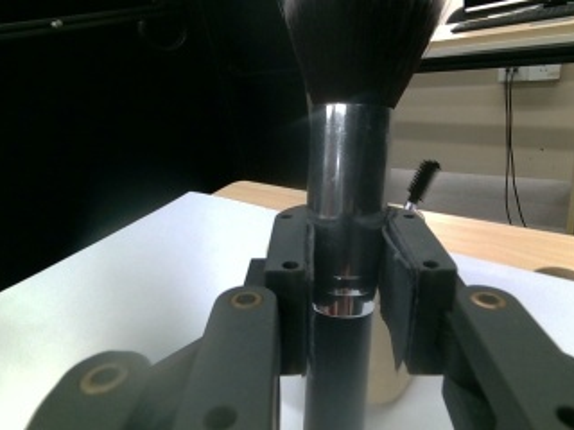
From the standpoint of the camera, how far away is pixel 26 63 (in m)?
1.103

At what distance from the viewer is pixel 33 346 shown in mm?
387

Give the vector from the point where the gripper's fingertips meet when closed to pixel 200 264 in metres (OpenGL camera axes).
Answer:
(-0.115, -0.049, -0.343)

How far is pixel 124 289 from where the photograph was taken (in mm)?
443

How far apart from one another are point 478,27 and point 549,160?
0.505 m

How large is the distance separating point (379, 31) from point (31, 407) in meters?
0.378

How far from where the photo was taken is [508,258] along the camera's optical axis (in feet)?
1.218

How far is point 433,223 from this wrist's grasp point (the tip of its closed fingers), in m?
0.383

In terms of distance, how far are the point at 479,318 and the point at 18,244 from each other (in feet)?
4.354

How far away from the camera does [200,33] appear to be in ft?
4.733

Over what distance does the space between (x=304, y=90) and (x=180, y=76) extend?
19.58 inches

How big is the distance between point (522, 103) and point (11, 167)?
1509mm

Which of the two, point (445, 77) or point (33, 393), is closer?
point (33, 393)

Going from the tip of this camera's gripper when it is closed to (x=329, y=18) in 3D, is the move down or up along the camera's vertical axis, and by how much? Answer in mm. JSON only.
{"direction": "up", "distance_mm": 51}

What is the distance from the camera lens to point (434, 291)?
67 millimetres

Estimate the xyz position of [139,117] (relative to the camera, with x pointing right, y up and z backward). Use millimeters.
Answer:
(-500, 333, -1352)

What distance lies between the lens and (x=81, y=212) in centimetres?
123.9

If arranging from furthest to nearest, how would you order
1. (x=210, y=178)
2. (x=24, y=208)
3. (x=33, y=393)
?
1. (x=210, y=178)
2. (x=24, y=208)
3. (x=33, y=393)

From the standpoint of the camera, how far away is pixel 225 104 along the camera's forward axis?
1.541 m

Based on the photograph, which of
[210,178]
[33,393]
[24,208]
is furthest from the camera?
[210,178]

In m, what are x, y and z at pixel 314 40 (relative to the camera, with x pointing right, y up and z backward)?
(0.006, 0.034, -0.075)

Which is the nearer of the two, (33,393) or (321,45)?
(321,45)

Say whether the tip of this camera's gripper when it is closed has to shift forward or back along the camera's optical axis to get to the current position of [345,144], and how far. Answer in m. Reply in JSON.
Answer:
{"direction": "back", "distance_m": 0.033}

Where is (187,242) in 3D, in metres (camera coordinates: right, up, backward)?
(-0.126, -0.036, -0.506)

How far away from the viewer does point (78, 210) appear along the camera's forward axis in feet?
4.043

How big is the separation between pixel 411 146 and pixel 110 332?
4.446 feet

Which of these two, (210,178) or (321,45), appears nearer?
(321,45)
